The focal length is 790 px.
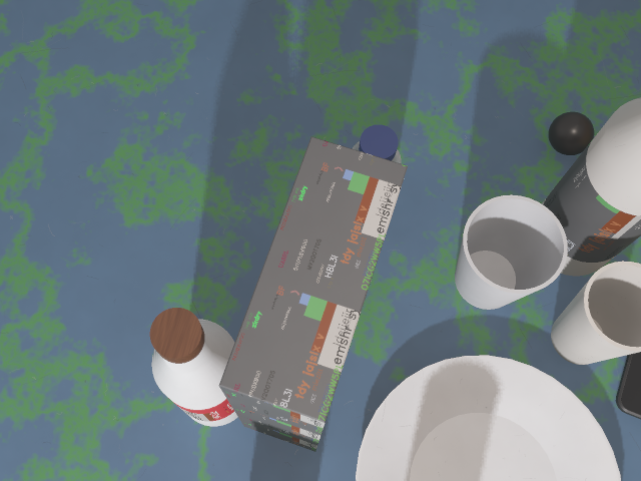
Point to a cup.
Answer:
(509, 252)

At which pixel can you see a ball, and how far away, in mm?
(571, 133), 718 mm

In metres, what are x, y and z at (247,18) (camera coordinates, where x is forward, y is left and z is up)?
(0.792, 0.073, 0.223)

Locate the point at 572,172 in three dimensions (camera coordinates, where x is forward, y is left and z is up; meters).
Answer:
(0.616, -0.193, 0.052)

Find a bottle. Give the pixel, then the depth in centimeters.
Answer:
(192, 364), 47.6 centimeters

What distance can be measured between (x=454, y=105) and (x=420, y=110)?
0.109 feet

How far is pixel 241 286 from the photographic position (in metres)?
0.70

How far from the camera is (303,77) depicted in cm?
77.2

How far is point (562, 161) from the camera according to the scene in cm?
75.0

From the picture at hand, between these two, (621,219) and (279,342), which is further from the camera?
(621,219)

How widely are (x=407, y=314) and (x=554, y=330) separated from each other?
12.4 centimetres

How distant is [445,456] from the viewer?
2.152 feet

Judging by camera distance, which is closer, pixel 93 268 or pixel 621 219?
pixel 621 219

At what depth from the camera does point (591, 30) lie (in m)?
0.80

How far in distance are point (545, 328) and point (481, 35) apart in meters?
0.30

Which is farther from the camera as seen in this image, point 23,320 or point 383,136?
point 23,320

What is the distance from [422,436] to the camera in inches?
25.96

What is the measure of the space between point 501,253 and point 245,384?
341 millimetres

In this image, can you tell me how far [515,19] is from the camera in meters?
0.80

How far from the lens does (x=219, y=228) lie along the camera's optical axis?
71.9 centimetres
